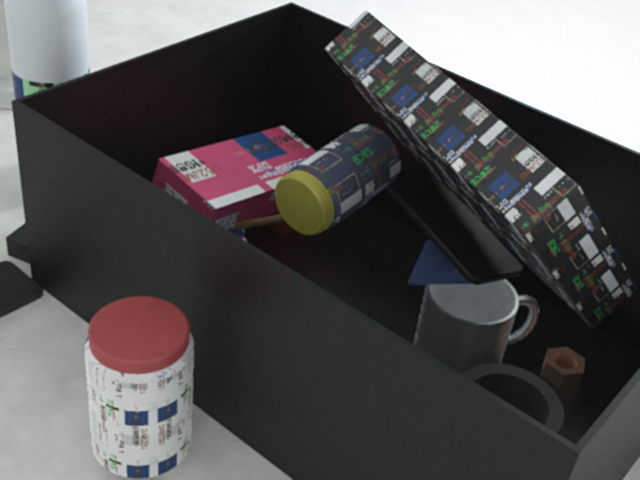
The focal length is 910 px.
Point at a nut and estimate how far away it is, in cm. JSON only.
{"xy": [568, 370], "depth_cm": 92.9}
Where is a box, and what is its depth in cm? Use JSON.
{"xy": [487, 168], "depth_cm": 69.3}
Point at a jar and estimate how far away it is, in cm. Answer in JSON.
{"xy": [140, 386], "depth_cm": 72.4}
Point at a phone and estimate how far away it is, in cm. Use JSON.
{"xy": [453, 228], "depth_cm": 89.2}
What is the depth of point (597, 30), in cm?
172.8
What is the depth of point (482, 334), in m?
0.87
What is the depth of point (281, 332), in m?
0.73
